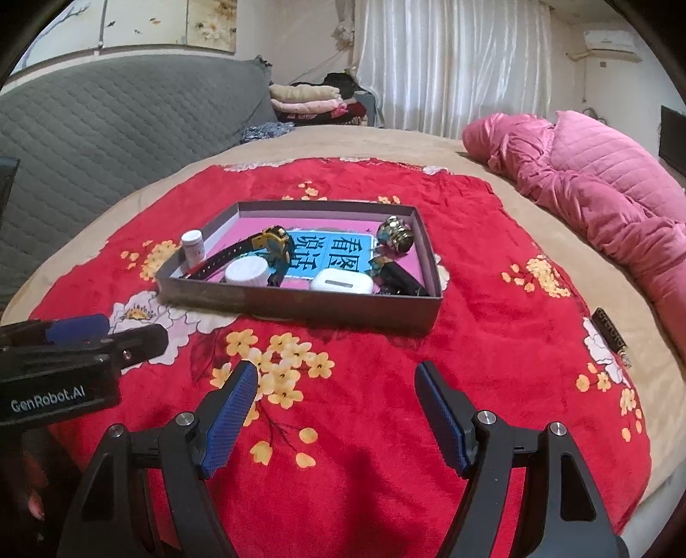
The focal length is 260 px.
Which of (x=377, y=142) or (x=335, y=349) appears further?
(x=377, y=142)

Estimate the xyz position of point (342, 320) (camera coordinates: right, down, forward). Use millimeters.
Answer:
(4, 24, 241)

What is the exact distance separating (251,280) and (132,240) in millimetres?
310

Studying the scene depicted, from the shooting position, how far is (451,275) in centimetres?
29.9

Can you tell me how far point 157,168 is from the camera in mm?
724

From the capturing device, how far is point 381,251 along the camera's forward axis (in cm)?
33.5

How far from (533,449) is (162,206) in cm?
68.2

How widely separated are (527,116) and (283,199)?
3.254 feet

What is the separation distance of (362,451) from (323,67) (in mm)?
3020

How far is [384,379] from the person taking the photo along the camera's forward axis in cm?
19.9

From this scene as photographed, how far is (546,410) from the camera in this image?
0.16 meters

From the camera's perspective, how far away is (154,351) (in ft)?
0.39

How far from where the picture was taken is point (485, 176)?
732 millimetres

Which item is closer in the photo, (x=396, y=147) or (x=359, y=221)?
(x=359, y=221)

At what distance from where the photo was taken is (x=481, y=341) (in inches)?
8.73

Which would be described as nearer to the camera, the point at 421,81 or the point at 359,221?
the point at 359,221

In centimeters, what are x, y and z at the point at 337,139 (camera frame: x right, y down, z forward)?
(-0.4, -70.4, 106.3)

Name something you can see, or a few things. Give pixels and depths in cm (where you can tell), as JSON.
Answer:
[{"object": "shallow grey box", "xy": [300, 307], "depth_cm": 23.7}, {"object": "gold patterned jar", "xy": [395, 234], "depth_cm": 30.8}, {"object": "grey quilted headboard", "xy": [107, 120]}]
